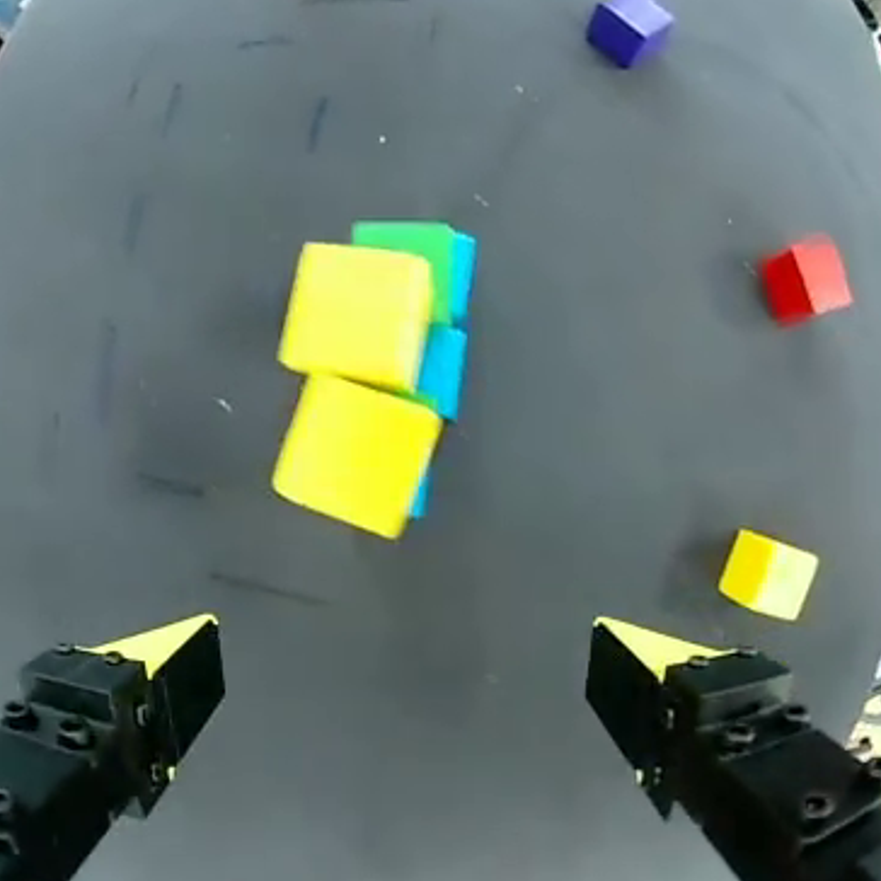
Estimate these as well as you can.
Compared to 0.07 metres, is the yellow cube @ (356,453) wider? Return a boolean.

false

ok so the yellow cube @ (356,453) and the purple cube @ (613,30), which one is further away from the camera in this shot

the purple cube

Estimate the camera's range to the red cube @ (802,277).

about 0.159 metres

